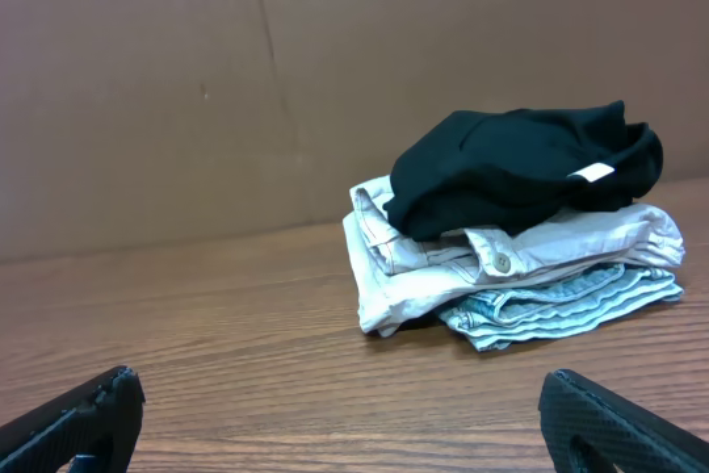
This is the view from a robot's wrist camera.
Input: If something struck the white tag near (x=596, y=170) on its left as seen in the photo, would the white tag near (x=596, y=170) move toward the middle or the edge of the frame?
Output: the edge
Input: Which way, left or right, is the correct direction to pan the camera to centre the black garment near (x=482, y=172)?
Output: right
